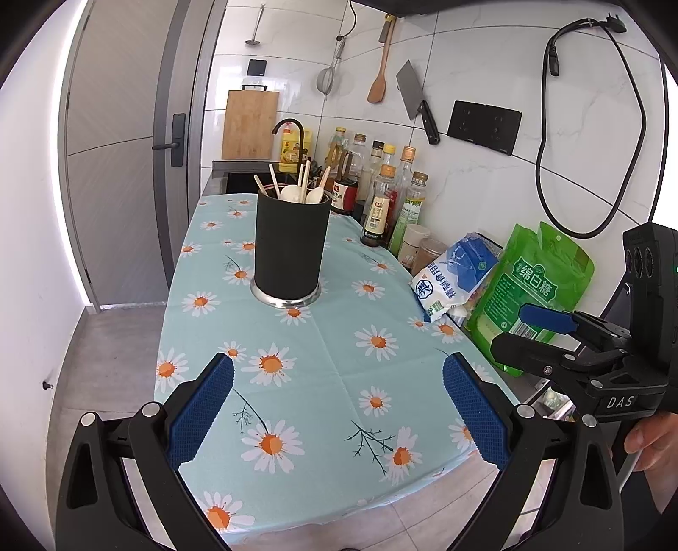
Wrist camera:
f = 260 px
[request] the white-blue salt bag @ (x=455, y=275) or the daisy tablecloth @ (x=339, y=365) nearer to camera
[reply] the daisy tablecloth
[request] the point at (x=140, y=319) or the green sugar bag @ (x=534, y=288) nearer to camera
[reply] the green sugar bag @ (x=534, y=288)
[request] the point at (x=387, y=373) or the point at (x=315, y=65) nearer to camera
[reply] the point at (x=387, y=373)
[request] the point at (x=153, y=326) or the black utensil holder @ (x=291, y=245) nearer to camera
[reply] the black utensil holder @ (x=291, y=245)
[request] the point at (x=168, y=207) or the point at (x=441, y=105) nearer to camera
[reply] the point at (x=441, y=105)
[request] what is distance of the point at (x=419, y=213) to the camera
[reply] 56.4cm
